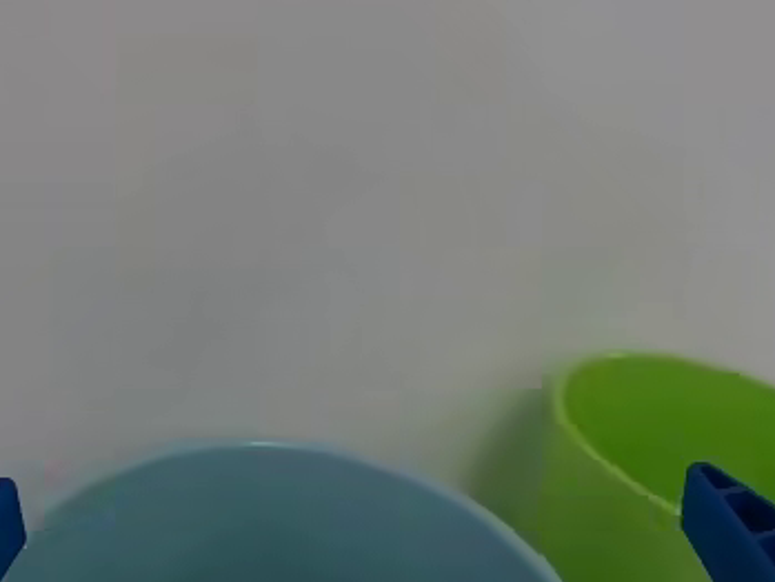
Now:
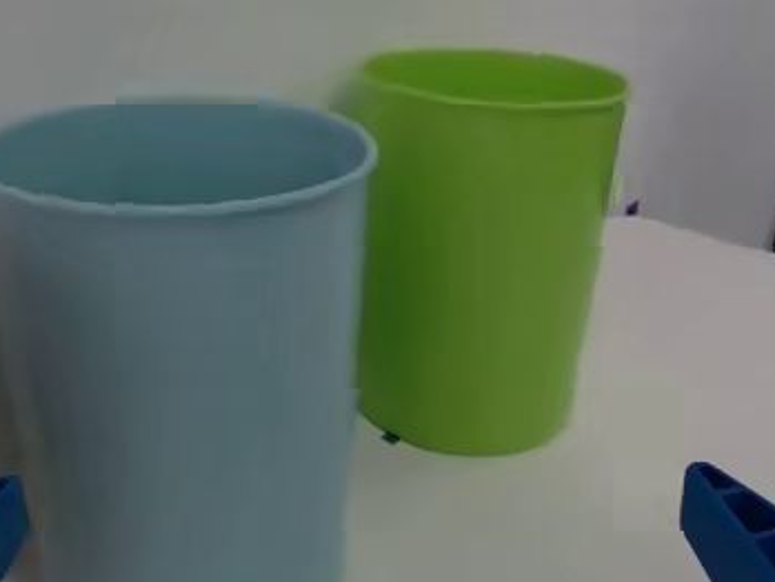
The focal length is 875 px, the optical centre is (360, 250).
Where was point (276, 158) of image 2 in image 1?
[429, 568]
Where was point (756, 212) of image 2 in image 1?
out of view
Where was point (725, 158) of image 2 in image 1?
out of view
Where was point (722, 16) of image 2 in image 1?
out of view
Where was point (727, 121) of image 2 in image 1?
out of view
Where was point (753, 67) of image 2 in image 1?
out of view
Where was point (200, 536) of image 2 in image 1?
out of view
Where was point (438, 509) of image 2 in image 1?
out of view
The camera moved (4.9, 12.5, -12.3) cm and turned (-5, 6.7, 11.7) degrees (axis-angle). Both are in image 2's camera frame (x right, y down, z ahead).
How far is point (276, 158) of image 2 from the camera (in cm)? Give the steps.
In image 1: (429, 568)
Lens distortion: small
With the camera's turn undone = (429, 568) rotated by (5, -6.7, -11.7) degrees = (380, 473)
Parallax in y = 473 - 158 = 315 px
Pixels from centre = 473 - 250 = 223 px
Depth = (focal length * move down - pixels from centre * move ahead) / parallax = (875 * 12.5 - 223 * (-12.3)) / 315 = (10937.5 - (-2742.9)) / 315 = 13680.4 / 315 = 43.4 cm
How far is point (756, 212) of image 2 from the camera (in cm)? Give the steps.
In image 1: out of view, so can't triangulate
Estimated depth ≈ 136.6 cm
